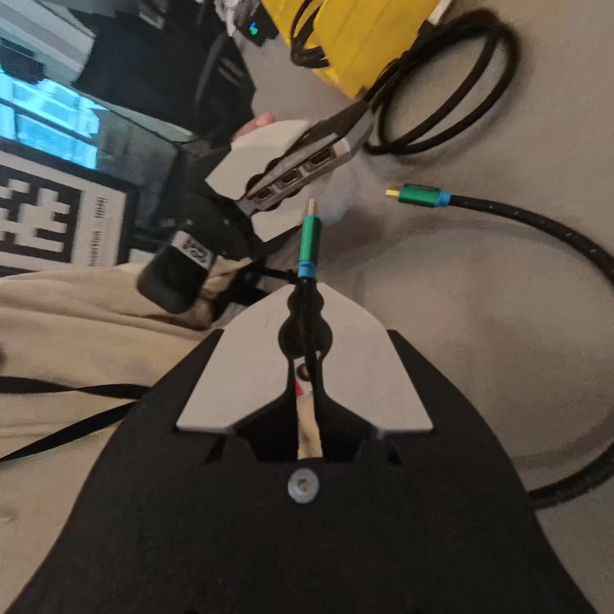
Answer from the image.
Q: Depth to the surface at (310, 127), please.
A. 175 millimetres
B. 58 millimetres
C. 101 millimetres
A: A. 175 millimetres
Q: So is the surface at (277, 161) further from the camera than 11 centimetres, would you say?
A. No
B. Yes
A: B. Yes
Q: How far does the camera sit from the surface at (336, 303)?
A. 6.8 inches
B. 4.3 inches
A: B. 4.3 inches
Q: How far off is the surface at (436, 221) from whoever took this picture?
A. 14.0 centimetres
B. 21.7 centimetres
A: B. 21.7 centimetres
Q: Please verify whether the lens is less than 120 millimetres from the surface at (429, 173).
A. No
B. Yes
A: A. No
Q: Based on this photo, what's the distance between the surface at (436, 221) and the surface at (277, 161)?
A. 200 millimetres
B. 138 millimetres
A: B. 138 millimetres
